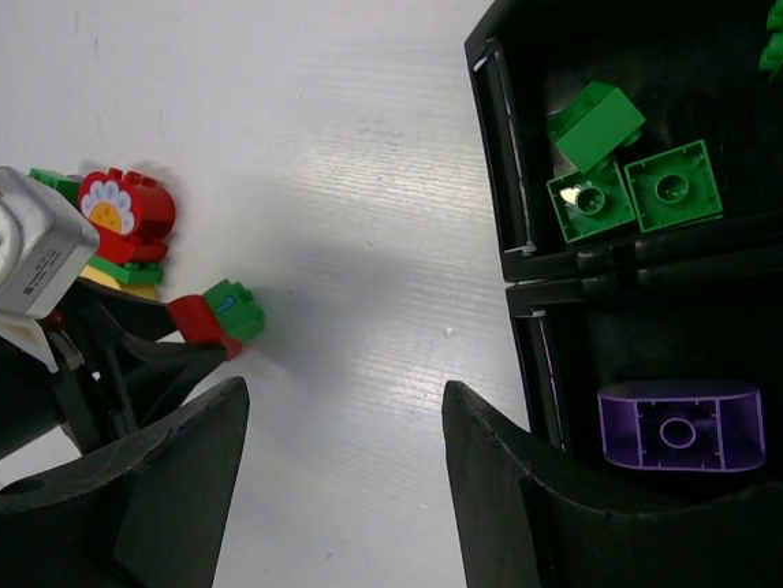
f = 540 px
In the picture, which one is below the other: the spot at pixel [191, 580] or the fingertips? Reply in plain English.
The spot at pixel [191, 580] appears below the fingertips in the picture.
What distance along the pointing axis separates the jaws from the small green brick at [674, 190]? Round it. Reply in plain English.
I'd say 4 inches.
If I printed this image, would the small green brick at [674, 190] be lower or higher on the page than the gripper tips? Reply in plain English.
In the image, the small green brick at [674, 190] appears higher than the gripper tips.
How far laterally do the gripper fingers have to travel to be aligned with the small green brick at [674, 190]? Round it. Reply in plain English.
Should be 6 inches right.
